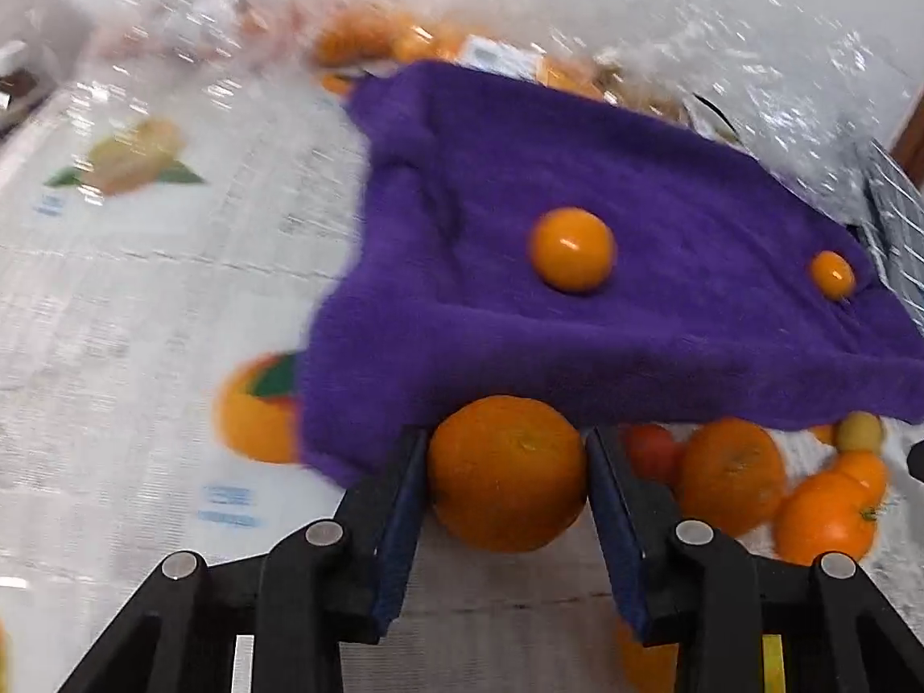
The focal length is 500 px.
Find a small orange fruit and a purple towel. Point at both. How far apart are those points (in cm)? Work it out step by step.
Small orange fruit: at (571, 246), depth ≈ 19.2 cm
Purple towel: at (709, 319), depth ≈ 22.9 cm
Difference in the image plane ≈ 8.0 cm
Depth difference = 22.9 - 19.2 = 3.7 cm
Total distance = sqrt(difference in the image plane^2 + depth difference^2) = sqrt(8.0^2 + 3.7^2) = 8.8 cm
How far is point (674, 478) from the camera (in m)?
0.148
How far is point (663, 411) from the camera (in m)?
0.169
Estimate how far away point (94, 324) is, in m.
0.128
